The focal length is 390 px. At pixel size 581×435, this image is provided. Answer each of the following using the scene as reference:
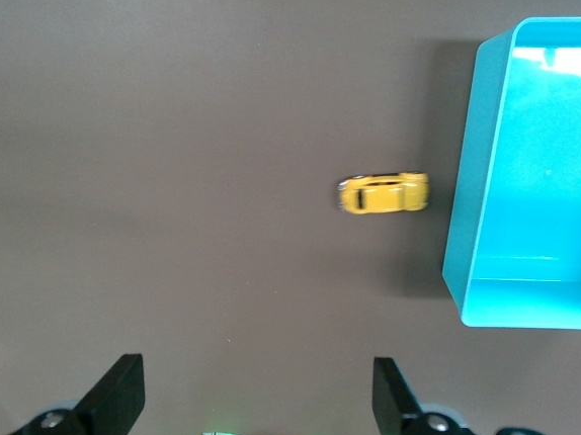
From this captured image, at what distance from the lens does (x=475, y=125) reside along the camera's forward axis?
423mm

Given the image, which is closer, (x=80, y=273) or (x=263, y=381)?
(x=80, y=273)

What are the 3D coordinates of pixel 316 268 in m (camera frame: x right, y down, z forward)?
(0.036, 0.071, 0.543)

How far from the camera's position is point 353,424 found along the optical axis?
629 millimetres

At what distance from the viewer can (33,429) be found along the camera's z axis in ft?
0.329

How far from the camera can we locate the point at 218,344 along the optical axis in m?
0.589

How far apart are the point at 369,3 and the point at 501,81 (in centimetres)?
17.5

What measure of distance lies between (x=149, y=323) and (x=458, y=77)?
1.752 feet

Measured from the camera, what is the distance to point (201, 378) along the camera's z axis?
2.007ft

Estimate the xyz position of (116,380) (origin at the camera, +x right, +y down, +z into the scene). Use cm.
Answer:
(-5.7, 5.3, 12.6)

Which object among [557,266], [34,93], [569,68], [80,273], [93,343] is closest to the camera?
[569,68]

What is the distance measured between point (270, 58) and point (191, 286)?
32.5 cm

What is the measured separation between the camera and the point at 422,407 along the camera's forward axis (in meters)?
0.611

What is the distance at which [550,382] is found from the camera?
58.7 cm

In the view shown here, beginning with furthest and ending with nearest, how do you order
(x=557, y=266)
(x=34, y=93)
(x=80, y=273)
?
(x=80, y=273), (x=557, y=266), (x=34, y=93)

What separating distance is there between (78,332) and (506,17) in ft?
2.327

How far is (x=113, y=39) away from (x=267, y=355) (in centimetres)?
47.3

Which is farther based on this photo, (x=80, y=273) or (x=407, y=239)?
(x=80, y=273)

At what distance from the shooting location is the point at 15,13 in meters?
0.453

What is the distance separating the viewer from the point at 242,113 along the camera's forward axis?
48.0cm

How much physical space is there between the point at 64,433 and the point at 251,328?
490mm

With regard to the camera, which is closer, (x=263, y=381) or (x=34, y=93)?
(x=34, y=93)

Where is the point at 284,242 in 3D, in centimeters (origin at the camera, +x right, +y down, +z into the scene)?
(-0.8, 3.4, 53.2)
